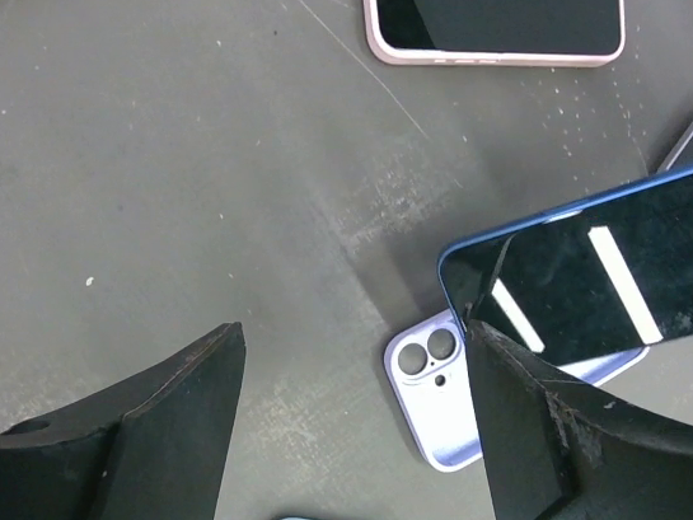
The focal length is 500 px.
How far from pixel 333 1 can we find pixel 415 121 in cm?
7.1

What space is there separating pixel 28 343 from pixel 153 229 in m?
0.071

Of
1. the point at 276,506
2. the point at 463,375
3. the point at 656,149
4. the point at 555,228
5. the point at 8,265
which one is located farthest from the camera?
the point at 656,149

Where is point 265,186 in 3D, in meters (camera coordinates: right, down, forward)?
(-0.039, -0.035, 0.237)

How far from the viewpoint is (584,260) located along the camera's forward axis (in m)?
0.187

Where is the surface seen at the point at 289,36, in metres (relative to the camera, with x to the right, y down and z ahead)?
(-0.028, -0.108, 0.242)

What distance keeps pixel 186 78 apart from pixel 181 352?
6.21 inches

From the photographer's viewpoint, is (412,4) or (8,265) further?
(412,4)

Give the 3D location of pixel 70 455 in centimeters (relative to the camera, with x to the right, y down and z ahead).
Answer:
(-3.4, 2.4, 6.0)

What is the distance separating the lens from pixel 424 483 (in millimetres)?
254

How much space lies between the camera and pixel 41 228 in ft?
0.695

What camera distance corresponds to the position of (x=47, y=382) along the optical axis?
211mm

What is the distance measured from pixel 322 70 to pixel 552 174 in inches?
5.50

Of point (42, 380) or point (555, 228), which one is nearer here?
point (555, 228)

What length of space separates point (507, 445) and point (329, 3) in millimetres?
223

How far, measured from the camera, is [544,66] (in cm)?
27.9

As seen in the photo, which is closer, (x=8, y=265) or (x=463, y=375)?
(x=8, y=265)

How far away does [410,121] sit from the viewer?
257 mm

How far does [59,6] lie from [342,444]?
0.237 meters

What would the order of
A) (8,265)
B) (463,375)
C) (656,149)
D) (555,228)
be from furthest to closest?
(656,149) > (463,375) > (8,265) > (555,228)

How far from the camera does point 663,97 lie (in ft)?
0.988

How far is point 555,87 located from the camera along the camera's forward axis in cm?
28.1

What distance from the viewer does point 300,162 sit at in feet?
0.794
